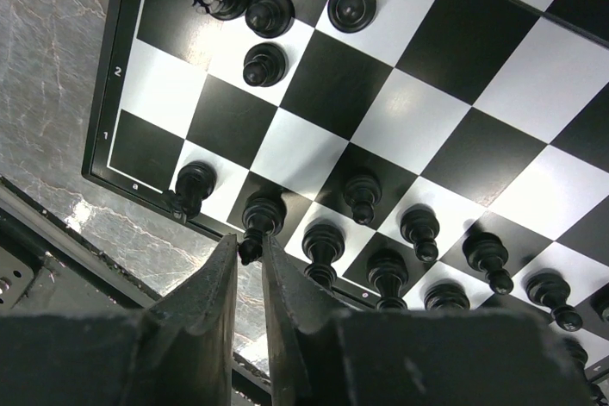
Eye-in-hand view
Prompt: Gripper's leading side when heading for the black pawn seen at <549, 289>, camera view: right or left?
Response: right

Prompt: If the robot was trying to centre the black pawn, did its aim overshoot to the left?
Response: yes

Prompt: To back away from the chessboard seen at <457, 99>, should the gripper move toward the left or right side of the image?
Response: left

